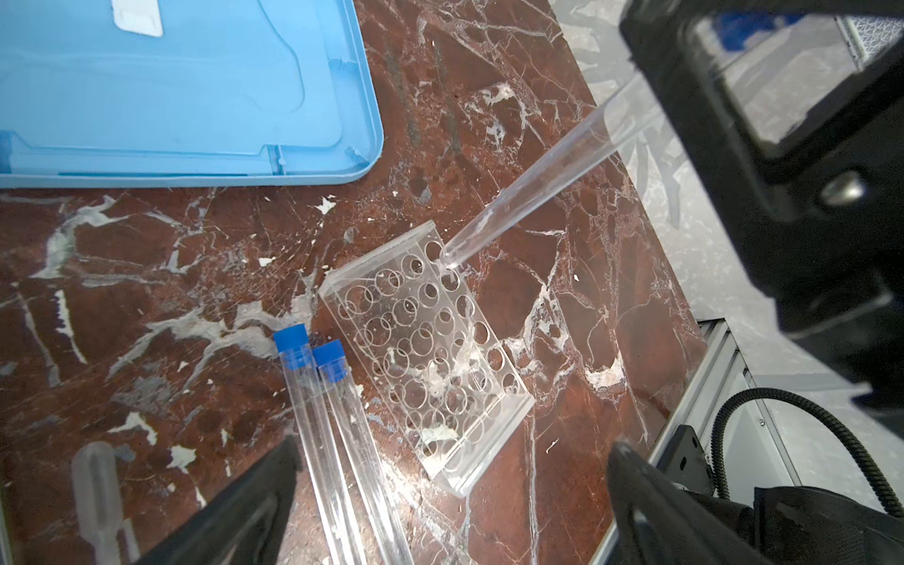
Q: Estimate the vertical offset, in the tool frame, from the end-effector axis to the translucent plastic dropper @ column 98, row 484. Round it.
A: 4 cm down.
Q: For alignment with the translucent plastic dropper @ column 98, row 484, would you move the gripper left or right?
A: Left.
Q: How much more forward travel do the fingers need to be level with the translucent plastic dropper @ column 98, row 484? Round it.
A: 2 cm.
